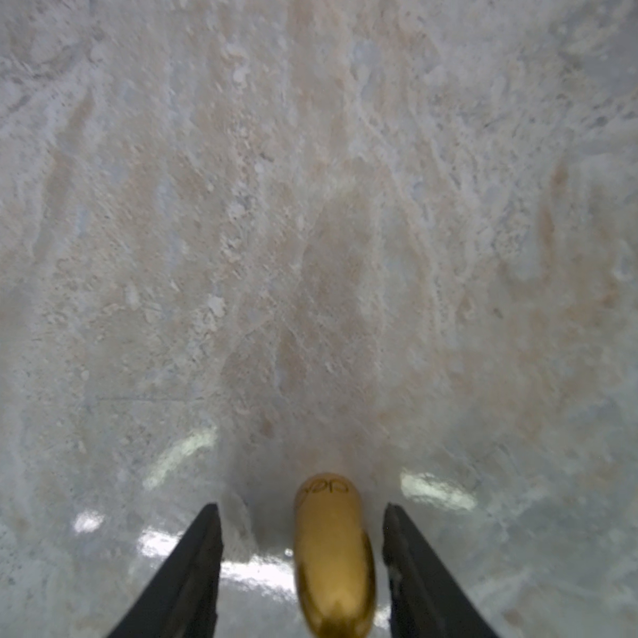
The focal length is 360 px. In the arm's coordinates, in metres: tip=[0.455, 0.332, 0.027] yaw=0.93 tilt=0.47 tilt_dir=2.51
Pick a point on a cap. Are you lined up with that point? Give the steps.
Cap: pixel (334, 552)
Spot straight below the gripper: (309, 523)
Offset right in the picture ≈ 0.005 m
Offset up in the picture ≈ 0.006 m (measured in the arm's xy plane; from this camera angle, the point appears below the landing spot)
Picture right, in the arm's axes = (cos(yaw), sin(yaw)) = (cos(0.93), sin(0.93)) = (0.598, 0.802)
Picture up, in the arm's axes = (-sin(yaw), cos(yaw)) = (-0.802, 0.598)
Move = offset right * picture right + offset up * picture up = 0.005 * (0.598, 0.802) + 0.006 * (-0.802, 0.598) = (-0.002, 0.008) m
New position = tip + move = (0.455, 0.332) + (-0.002, 0.008) = (0.453, 0.340) m
Length of the move = sqrt((-0.002)^2 + 0.008^2) = 0.008 m
Lined up (within 0.02 m)? 0.008 < 0.02, so yes
